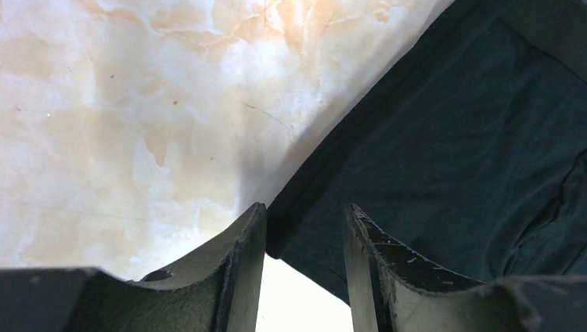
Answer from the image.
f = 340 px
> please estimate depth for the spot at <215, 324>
It's about 66 mm away.
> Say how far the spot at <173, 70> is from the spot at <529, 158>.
approx 199 mm
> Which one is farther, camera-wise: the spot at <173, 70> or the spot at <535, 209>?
It's the spot at <535, 209>.
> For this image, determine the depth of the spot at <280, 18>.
Close to 146 mm.
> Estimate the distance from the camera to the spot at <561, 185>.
Maybe 207 mm.
